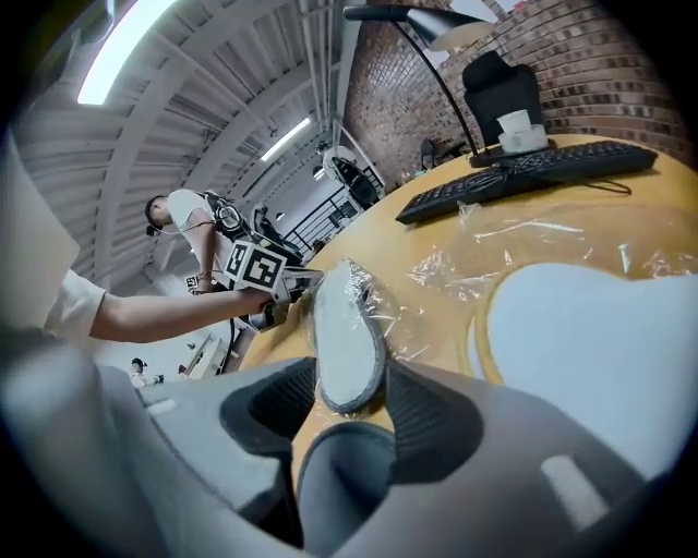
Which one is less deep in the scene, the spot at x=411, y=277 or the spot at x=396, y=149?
The spot at x=411, y=277.
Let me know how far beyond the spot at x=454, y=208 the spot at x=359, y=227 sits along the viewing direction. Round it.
34 centimetres.
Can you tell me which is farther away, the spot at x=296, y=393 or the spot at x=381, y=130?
The spot at x=381, y=130.
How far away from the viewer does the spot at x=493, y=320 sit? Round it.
7 centimetres.
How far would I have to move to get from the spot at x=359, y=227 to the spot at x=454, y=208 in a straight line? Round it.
37 centimetres.
